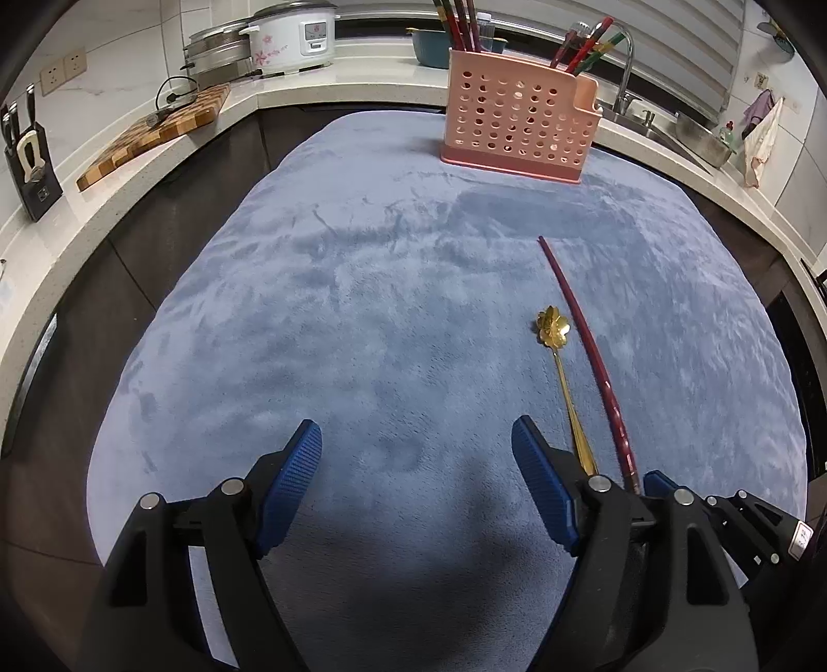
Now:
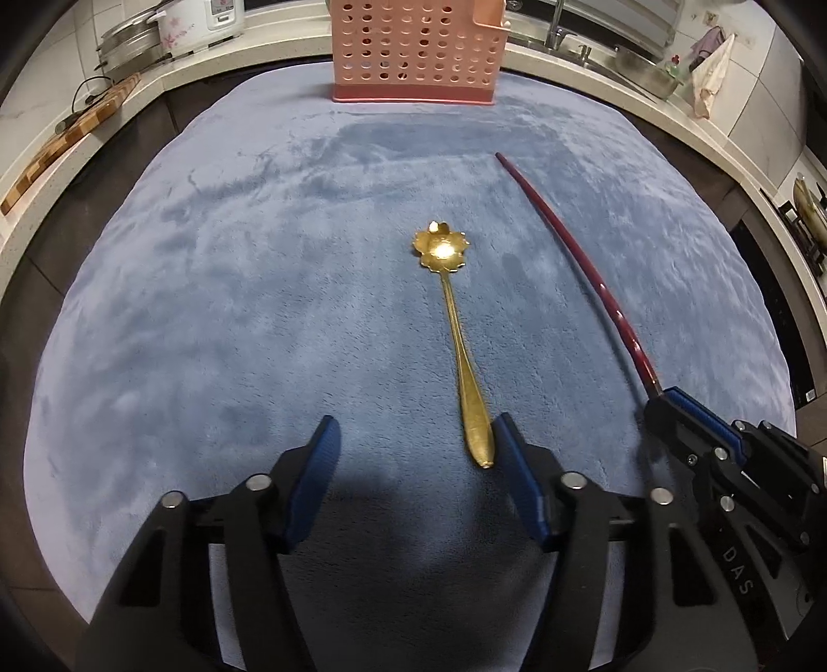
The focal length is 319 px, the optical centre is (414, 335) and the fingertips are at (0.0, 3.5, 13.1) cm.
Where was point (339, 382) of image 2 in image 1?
[483, 426]
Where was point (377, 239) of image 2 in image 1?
[507, 313]
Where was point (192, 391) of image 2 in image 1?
[349, 421]
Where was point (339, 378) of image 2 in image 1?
[484, 423]
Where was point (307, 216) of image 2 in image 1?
[447, 281]
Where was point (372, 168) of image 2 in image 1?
[493, 243]
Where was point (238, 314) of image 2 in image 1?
[393, 359]
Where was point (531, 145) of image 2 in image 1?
[614, 232]
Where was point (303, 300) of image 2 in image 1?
[451, 357]
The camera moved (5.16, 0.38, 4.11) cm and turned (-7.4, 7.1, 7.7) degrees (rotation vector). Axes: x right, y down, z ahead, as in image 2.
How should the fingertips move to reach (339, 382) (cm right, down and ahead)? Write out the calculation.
Same point in image 1: (483, 426)
Lens distortion: small
Without the rotation = (483, 426) rotated by (7.4, -7.1, -7.7) degrees = (450, 375)
Parallax in x = 450 − 339 = 111 px
Pixels from centre = 450 − 414 = 36 px
Depth = (focal length × move right − pixels from centre × move ahead) ÷ parallax = (319 × 5.16 − 36 × 4.11) ÷ 111 = (1646.04 − 147.96) ÷ 111 = 1498.08 ÷ 111 = 13.5 cm
Right of the camera = (x − centre x) × depth ÷ focal length = (339 − 414) × 13.5 ÷ 319 = -3.2 cm
Down from the camera = (y − centre y) × depth ÷ focal length = (382 − 335) × 13.5 ÷ 319 = 2.0 cm
Offset = (right, down, depth) − fingertips = (-3.2, 2.0, 13.5) − (0.0, 3.5, 13.1) = (-3.2, -1.5, 0.4) cm
Would closing now pinch that exact spot? maybe
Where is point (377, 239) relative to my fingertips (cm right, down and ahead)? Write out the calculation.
Same point in image 1: (507, 313)
Lens distortion: small
Without the rotation = (507, 313) rotated by (7.4, -7.1, -7.7) degrees = (460, 263)
Parallax in x = 460 − 377 = 83 px
Pixels from centre = 460 − 414 = 46 px
Depth = (focal length × move right − pixels from centre × move ahead) ÷ parallax = (319 × 5.16 − 46 × 4.11) ÷ 83 = (1646.04 − 189.06) ÷ 83 = 1456.98 ÷ 83 = 17.6 cm
Right of the camera ≈ -2.1 cm
Down from the camera ≈ -5.5 cm
Offset = (right, down, depth) − fingertips = (-2.1, -5.5, 17.6) − (0.0, 3.5, 13.1) = (-2.1, -9.0, 4.5) cm
Would closing now pinch that exact spot? no
